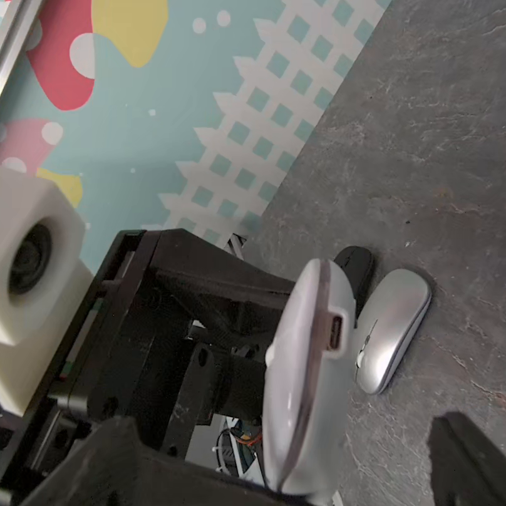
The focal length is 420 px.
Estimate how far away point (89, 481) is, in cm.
7.0
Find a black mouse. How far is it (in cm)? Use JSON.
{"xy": [356, 265], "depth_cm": 44.1}
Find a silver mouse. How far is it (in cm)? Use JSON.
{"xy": [391, 327], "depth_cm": 37.2}
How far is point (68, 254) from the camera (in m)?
0.122
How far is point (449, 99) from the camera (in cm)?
45.4
